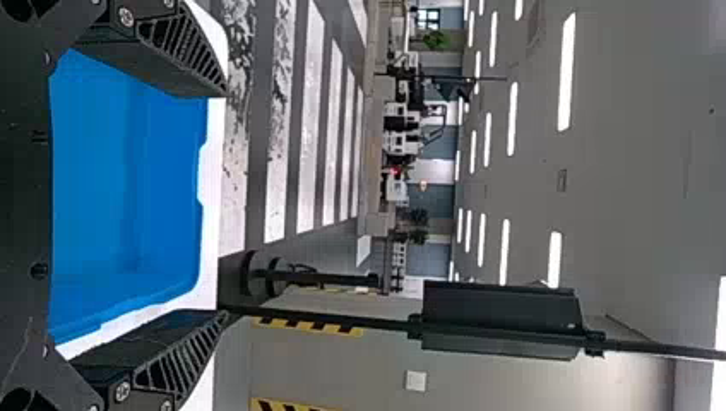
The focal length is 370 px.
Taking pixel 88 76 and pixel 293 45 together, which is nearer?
pixel 88 76

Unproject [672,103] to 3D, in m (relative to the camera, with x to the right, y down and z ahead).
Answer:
(2.018, -0.659, 2.399)

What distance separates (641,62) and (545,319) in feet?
7.685

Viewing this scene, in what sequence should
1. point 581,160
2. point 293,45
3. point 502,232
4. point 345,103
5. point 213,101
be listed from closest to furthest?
point 213,101 → point 293,45 → point 581,160 → point 345,103 → point 502,232

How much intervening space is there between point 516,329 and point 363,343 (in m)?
1.147

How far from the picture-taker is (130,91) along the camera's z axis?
0.470 metres

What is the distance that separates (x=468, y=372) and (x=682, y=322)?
1290 millimetres

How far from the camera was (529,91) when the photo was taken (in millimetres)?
5666

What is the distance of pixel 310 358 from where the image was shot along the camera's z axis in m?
2.546

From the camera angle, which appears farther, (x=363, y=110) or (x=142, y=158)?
(x=363, y=110)

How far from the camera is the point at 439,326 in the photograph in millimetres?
1683

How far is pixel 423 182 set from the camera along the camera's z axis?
11.660m

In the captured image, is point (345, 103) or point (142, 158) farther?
point (345, 103)

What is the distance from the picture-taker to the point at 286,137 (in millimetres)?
3089

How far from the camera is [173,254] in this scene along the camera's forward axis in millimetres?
496

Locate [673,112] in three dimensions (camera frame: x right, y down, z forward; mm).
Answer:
(2003, -595, 2369)

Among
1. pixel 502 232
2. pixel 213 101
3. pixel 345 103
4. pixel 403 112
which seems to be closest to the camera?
pixel 213 101

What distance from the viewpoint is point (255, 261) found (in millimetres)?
2603

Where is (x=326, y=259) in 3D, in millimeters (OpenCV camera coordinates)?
(-473, 703, 4712)

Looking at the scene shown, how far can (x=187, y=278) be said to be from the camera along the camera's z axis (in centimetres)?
49.8

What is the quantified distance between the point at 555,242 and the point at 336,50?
347.0 cm

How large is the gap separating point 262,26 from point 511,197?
16.861 feet

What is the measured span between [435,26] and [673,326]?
10.349 meters
